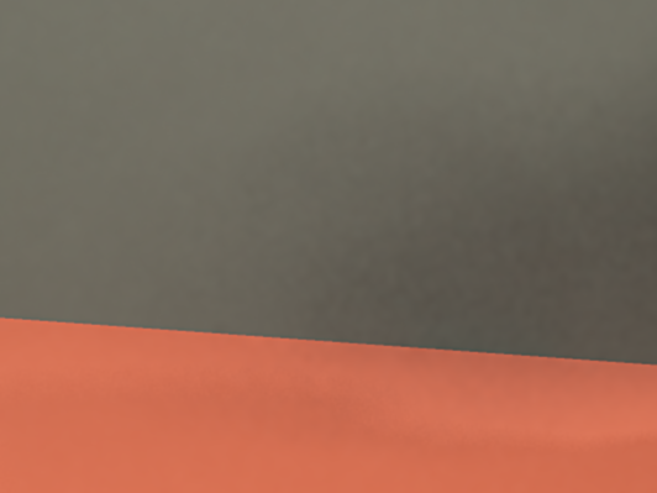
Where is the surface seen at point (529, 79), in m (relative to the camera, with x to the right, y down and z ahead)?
(0.084, -0.070, 0.570)

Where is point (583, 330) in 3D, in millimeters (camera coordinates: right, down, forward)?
(112, 37, 599)

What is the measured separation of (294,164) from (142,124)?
2.63 inches

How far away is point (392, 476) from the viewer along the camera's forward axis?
467 millimetres

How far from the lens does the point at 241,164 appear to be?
0.58 m

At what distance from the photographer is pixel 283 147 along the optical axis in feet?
1.89

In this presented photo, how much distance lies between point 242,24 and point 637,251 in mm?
196

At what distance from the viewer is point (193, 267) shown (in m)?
0.59

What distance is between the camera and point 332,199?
0.58m

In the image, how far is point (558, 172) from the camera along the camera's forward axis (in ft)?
1.91

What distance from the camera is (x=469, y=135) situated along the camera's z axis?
57.6cm

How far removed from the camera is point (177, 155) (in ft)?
1.89

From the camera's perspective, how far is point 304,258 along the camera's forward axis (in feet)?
1.93

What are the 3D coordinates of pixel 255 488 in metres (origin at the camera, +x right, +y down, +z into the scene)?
(-0.024, 0.081, 0.448)
